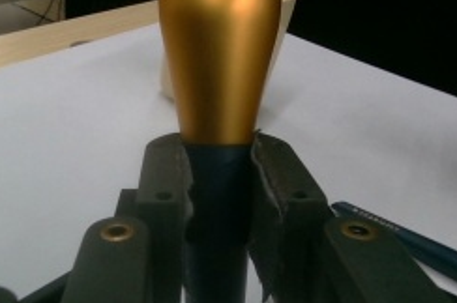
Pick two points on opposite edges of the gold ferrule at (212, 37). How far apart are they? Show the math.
True span ≈ 2.3 cm
Endpoints: (163, 37), (274, 37)
Span in pixels = 274 - 163 = 111 px
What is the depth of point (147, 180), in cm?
7.2
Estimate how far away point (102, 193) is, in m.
0.264
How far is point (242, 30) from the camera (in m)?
0.079
